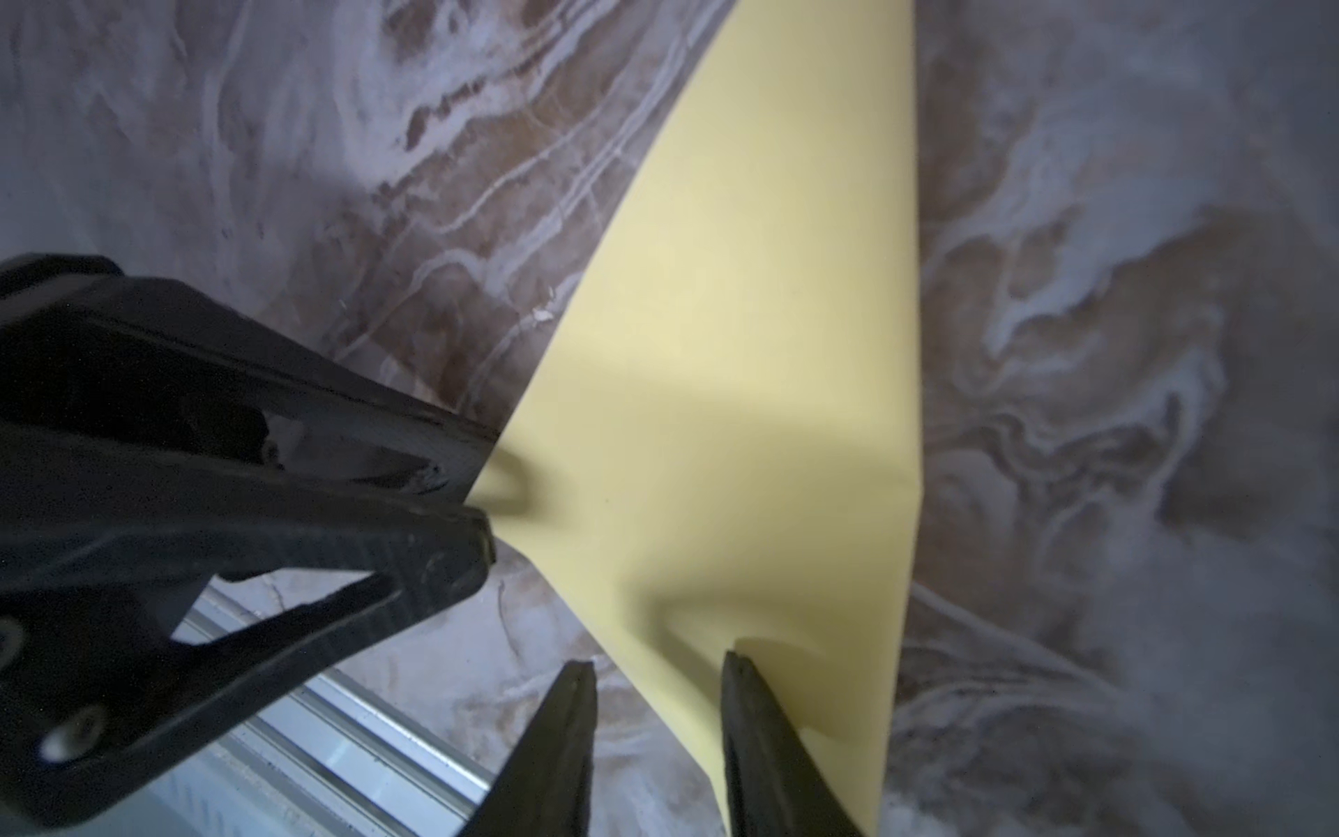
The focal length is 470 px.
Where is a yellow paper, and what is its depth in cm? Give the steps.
Location: (699, 480)
Endpoints: (538, 369), (919, 420)
Apparent size = √((919 − 538)² + (420 − 369)²) = 384 px
True size ≈ 7.7 cm
Depth = focal length × true size ÷ apparent size = 470 × 7.7 ÷ 384 = 9.4 cm
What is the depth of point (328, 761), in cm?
16.8
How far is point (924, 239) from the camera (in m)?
0.08
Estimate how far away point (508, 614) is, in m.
0.13
